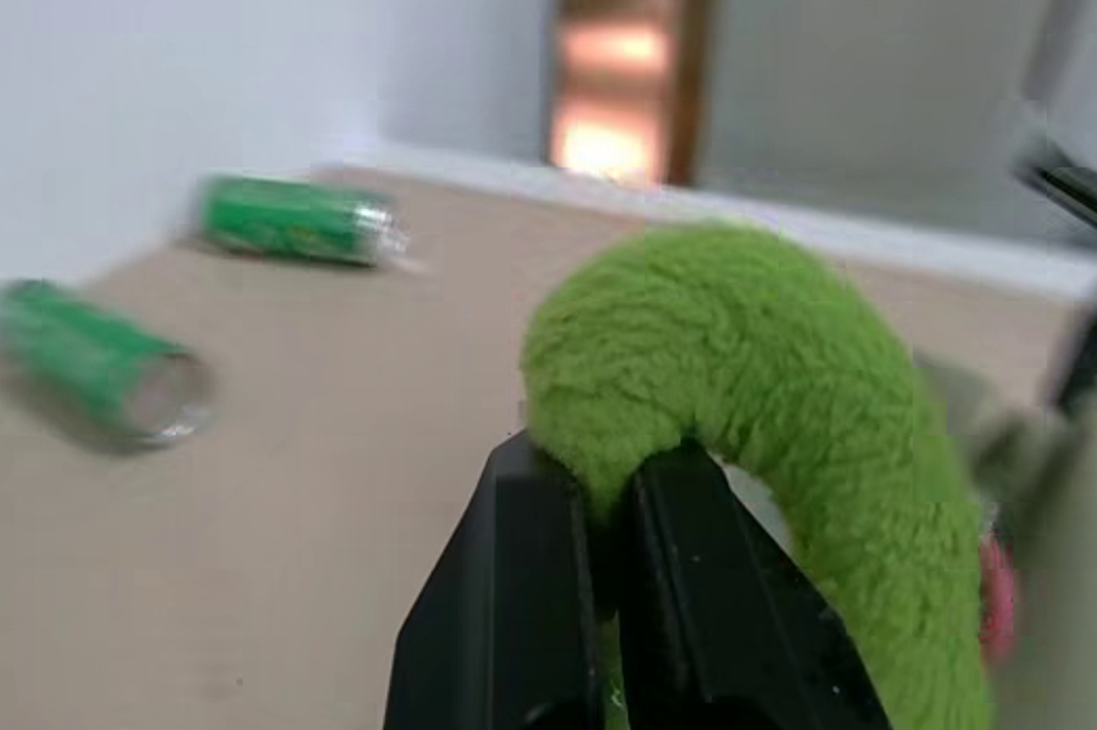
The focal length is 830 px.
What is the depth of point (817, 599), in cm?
6.6
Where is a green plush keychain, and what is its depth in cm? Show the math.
Pixel: (708, 333)
Endpoints: (582, 268), (976, 637)
Apparent size = √((976 − 582)² + (637 − 268)²) = 540 px
Actual size ≈ 5.7 cm
Distance from the camera = focal length × actual size ÷ apparent size = 830 × 5.7 ÷ 540 = 8.8 cm
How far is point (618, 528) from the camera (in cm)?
8.0
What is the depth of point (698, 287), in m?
0.085
